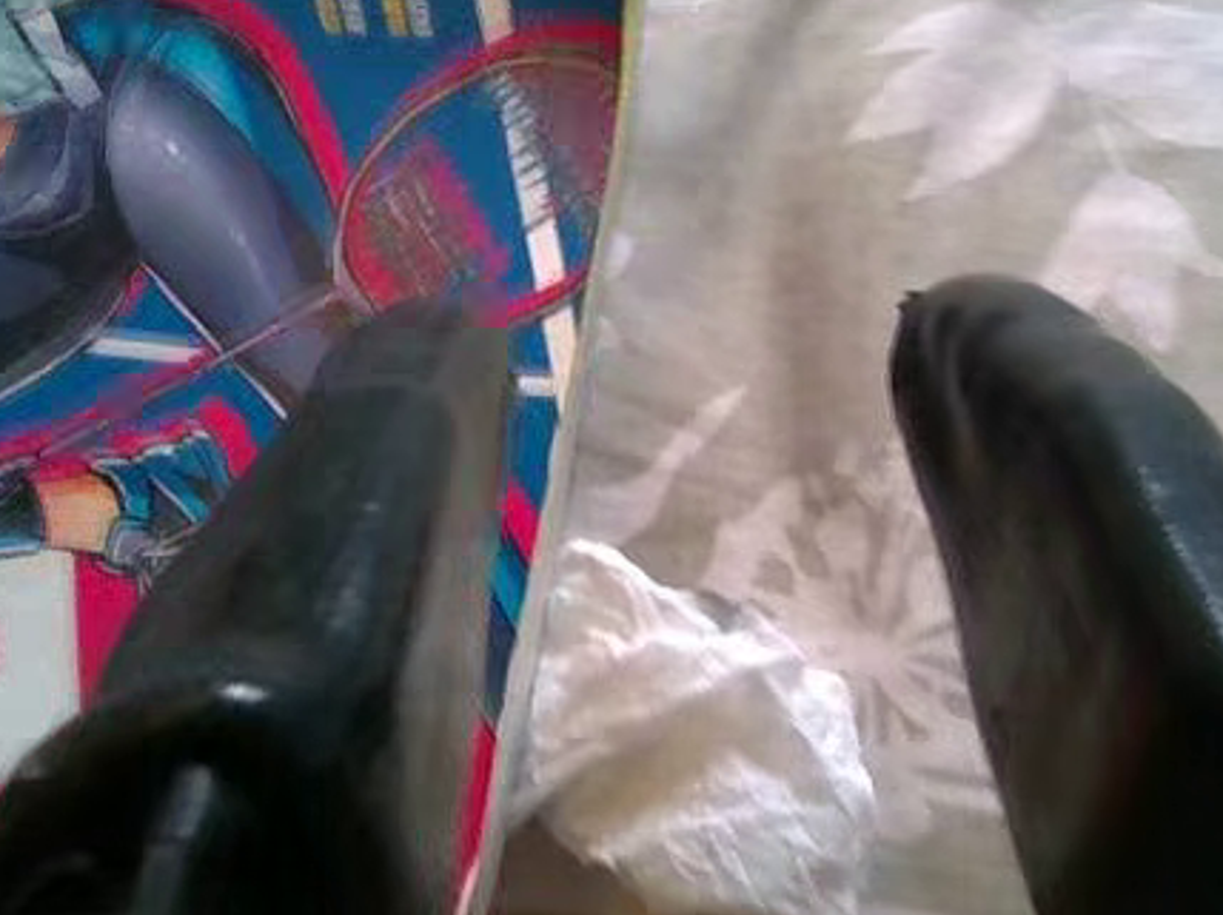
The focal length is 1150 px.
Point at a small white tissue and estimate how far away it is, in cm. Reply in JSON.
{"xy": [694, 759], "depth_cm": 14.9}
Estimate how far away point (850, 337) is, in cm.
18.0
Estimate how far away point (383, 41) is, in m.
0.174
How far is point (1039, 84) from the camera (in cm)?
19.5
